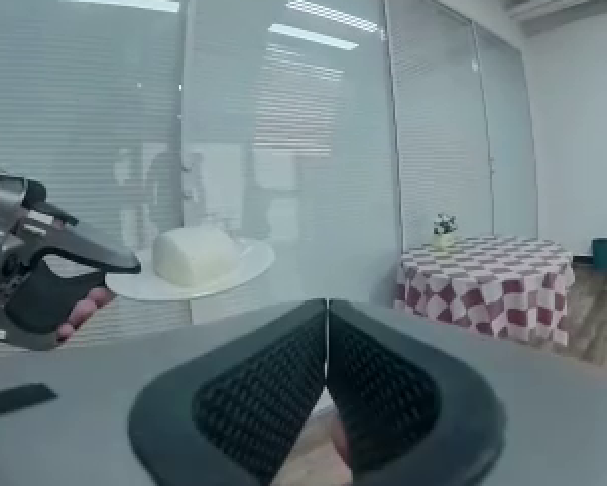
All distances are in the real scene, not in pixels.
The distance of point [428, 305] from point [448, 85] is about 1.527m.
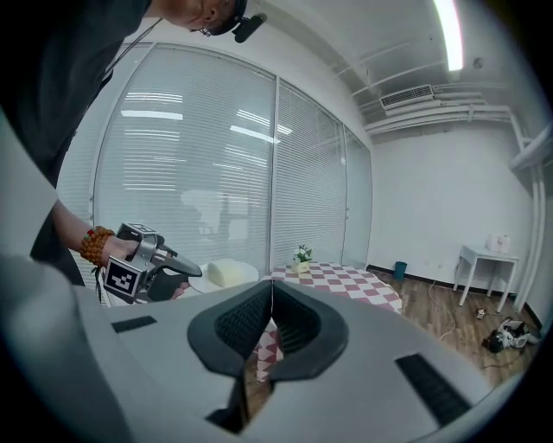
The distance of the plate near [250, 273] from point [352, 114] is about 2.733m.
